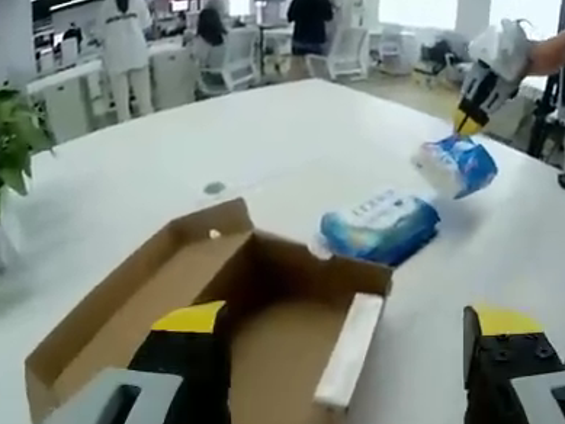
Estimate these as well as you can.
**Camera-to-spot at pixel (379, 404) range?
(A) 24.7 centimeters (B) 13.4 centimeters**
A

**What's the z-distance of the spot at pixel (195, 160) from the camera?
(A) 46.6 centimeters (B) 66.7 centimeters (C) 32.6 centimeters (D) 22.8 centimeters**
B

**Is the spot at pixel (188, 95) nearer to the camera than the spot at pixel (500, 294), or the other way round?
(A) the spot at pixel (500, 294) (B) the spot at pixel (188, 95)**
A

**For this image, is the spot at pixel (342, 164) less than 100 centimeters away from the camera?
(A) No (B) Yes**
B

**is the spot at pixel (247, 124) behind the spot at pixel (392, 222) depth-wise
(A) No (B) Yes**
B

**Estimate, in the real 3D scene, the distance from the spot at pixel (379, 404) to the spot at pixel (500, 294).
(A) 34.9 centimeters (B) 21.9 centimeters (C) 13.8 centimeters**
B

